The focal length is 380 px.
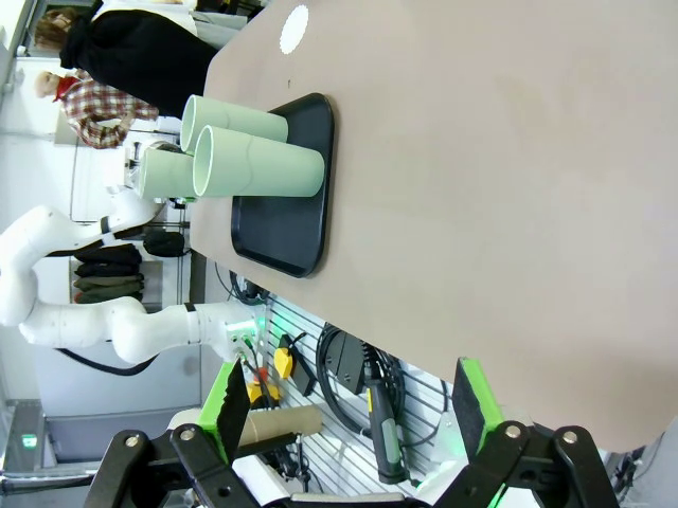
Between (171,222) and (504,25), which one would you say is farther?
(171,222)

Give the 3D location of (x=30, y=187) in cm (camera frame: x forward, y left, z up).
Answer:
(301.7, 325.9, 79.9)

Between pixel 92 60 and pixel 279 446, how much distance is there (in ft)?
6.084

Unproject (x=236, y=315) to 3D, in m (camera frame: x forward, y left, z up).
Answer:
(0.991, 0.278, -0.139)

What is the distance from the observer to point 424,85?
1.183 ft

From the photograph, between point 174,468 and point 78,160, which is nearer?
point 174,468

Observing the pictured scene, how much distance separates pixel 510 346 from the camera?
29.0 cm

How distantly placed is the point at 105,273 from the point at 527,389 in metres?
4.142

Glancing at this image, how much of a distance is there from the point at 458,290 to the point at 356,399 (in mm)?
432

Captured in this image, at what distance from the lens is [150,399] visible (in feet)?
13.584

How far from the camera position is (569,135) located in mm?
243

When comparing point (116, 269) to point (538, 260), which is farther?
point (116, 269)

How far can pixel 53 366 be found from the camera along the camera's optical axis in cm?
337.4

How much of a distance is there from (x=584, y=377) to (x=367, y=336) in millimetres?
252

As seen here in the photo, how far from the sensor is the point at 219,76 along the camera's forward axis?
0.918m

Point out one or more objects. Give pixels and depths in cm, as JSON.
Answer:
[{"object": "tray", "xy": [287, 227], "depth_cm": 58.7}, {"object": "table", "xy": [477, 191], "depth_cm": 31.6}]

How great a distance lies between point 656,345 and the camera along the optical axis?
0.191 metres

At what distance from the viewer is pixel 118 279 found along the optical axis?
356.2 cm
